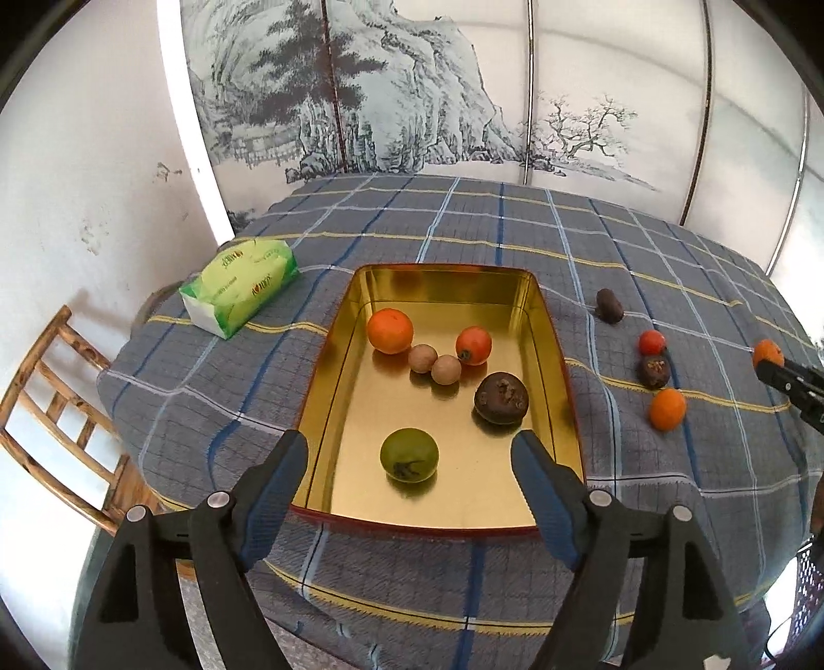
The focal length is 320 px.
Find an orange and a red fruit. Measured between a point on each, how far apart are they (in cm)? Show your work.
Orange: at (390, 331), depth: about 26.7 cm
Red fruit: at (473, 345), depth: about 25.7 cm
Difference in the image plane: about 7.0 cm
Depth difference = 26.7 - 25.7 = 1.0 cm
Distance = sqrt(difference in the image plane^2 + depth difference^2) = sqrt(7.0^2 + 1.0^2) = 7.1 cm
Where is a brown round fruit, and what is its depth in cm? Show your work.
Pixel: (444, 370)
Opposite edges: (441, 385), (451, 355)
Size in the image = sqrt((451 - 441)^2 + (385 - 355)^2) = 32 px
True size: about 2.5 cm
Distance from the camera = focal length * true size / size in the image = 320 * 2.5 / 32 = 25.0 cm
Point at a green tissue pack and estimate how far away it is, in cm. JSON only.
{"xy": [244, 275], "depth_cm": 31.9}
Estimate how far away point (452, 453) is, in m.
0.223
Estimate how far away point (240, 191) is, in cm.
86.0
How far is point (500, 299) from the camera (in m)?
0.320
